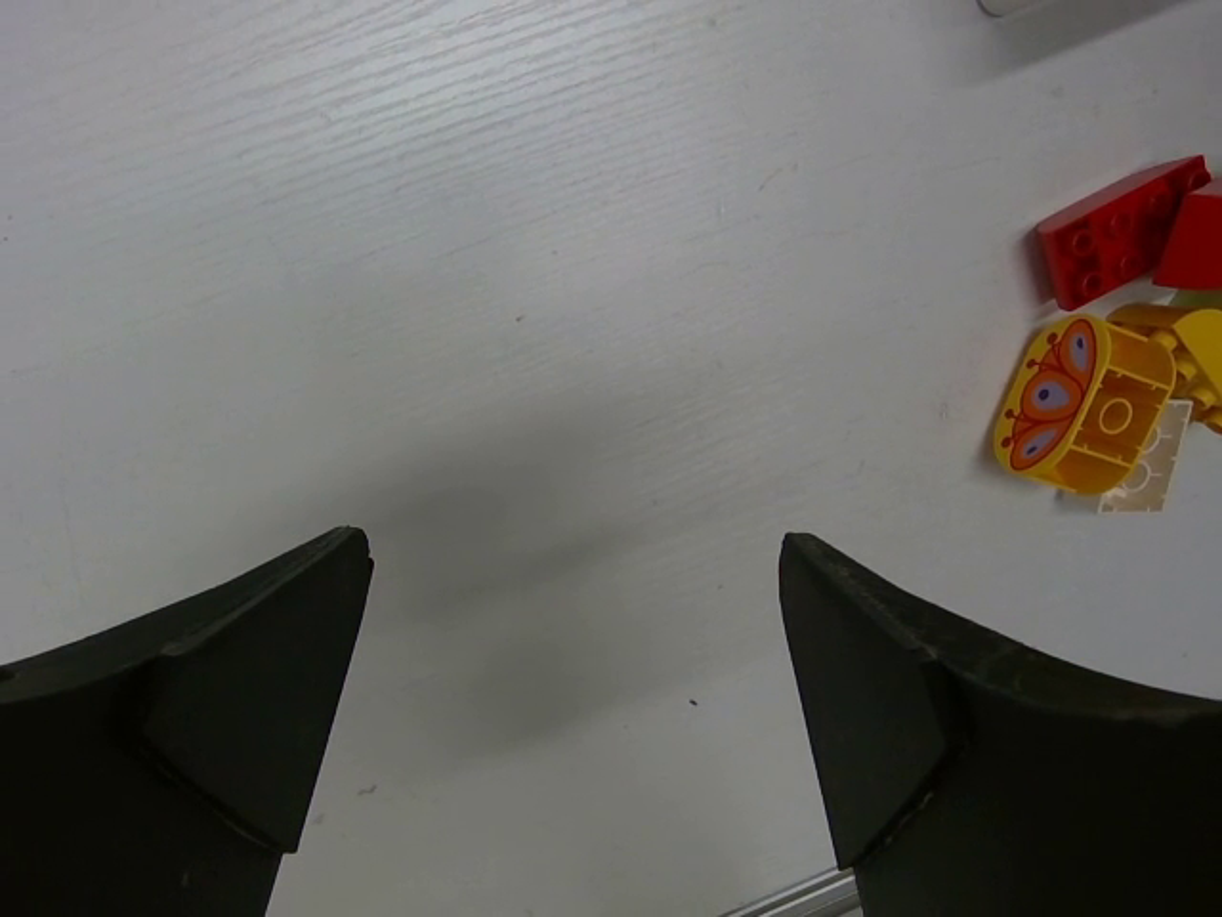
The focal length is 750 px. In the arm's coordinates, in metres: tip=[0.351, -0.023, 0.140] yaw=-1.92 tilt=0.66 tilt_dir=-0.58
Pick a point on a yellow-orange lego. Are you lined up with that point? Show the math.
Yellow-orange lego: at (1089, 396)
Spot straight below the gripper: (521, 426)
Offset right in the picture ≈ 0.196 m
Offset up in the picture ≈ 0.013 m
Picture right, in the arm's axes = (cos(yaw), sin(yaw)) = (cos(-1.92), sin(-1.92)) = (-0.342, -0.940)
Picture up, in the arm's axes = (-sin(yaw), cos(yaw)) = (0.940, -0.342)
Move = offset right * picture right + offset up * picture up = 0.196 * (-0.342, -0.940) + 0.013 * (0.940, -0.342) = (-0.055, -0.189) m
Goal = tip + move = (0.351, -0.023) + (-0.055, -0.189) = (0.296, -0.212) m
Length of the move = sqrt((-0.055)^2 + (-0.189)^2) = 0.197 m
Lined up (within 0.02 m)? 0.197 >= 0.02, so no
